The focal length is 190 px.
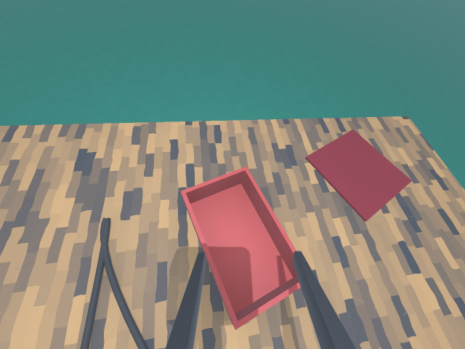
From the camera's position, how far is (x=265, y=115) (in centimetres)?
141.4

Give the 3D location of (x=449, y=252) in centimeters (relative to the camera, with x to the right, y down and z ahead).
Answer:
(23.7, 8.5, 21.1)

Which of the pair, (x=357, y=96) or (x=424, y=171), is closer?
(x=424, y=171)

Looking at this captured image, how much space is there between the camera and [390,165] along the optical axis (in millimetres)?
259

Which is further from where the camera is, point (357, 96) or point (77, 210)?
point (357, 96)

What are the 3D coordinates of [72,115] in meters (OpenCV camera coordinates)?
(-1.017, -0.371, 1.231)

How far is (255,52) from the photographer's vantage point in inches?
70.78

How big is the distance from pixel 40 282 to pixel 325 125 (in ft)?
1.187

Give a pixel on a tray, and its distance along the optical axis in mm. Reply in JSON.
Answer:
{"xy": [242, 244], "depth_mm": 190}

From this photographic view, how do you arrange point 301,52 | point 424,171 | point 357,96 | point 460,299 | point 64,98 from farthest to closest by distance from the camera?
1. point 301,52
2. point 357,96
3. point 64,98
4. point 424,171
5. point 460,299

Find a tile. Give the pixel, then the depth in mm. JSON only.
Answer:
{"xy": [359, 173], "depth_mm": 247}

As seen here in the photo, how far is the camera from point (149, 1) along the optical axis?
2062 millimetres

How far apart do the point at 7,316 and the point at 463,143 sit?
239.5 cm

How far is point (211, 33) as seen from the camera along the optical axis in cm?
187.8

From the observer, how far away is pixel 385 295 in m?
0.184

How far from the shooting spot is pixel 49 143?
0.226 m

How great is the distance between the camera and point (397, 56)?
80.44 inches

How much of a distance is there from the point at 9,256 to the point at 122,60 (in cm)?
182.3

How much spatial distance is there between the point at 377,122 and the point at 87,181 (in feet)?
1.321
